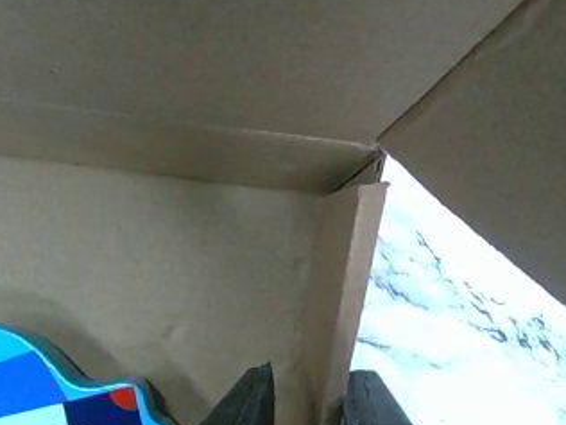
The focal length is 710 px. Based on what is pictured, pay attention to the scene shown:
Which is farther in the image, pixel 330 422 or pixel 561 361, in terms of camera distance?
pixel 561 361

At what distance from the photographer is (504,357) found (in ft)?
0.576

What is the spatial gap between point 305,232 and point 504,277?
0.053 metres

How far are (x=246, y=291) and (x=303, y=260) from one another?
0.051ft

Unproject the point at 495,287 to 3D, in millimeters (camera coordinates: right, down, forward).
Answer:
(54, 19, 176)

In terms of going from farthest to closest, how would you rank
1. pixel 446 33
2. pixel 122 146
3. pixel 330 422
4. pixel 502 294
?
pixel 502 294 → pixel 122 146 → pixel 330 422 → pixel 446 33

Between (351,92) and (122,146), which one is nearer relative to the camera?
(351,92)

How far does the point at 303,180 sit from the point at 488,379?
0.071 m

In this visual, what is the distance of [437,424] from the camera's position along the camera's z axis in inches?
6.85

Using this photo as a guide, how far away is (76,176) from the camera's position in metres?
0.167

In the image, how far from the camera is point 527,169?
0.107m

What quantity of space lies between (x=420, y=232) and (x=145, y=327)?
0.070m

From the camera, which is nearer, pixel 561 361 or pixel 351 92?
pixel 351 92

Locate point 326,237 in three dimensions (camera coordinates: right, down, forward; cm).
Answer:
(1.0, 0.6, 15.4)

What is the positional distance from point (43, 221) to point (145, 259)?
0.024 metres

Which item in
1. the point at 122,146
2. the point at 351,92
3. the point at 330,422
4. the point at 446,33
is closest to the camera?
the point at 446,33

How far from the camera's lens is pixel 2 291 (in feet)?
0.540

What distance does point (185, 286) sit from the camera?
0.168 m

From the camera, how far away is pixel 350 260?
126 millimetres

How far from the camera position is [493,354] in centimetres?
17.5

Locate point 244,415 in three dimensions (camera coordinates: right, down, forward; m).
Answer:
(-0.006, 0.033, 0.112)

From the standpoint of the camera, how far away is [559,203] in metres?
0.110

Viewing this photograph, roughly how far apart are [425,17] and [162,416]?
4.17 inches
